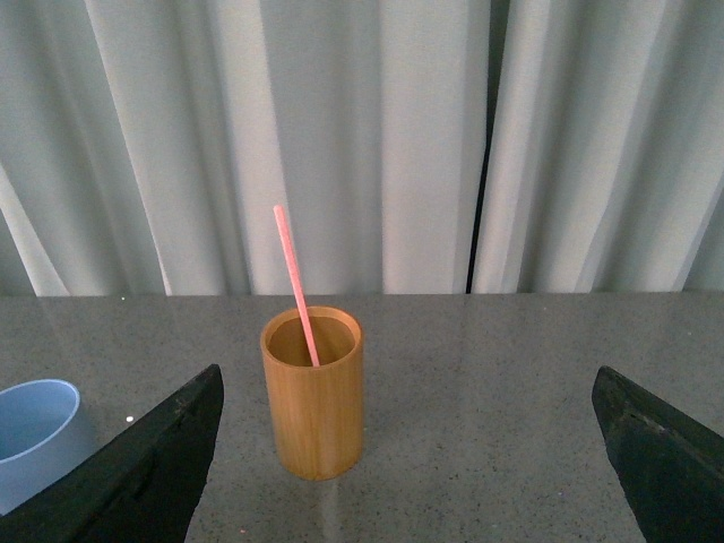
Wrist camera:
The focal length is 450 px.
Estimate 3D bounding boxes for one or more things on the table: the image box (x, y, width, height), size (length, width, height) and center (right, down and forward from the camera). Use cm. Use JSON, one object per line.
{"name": "orange wooden cup", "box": [260, 307, 103, 173], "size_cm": [7.8, 7.7, 12.8], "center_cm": [-3.8, 10.8, 38.6]}

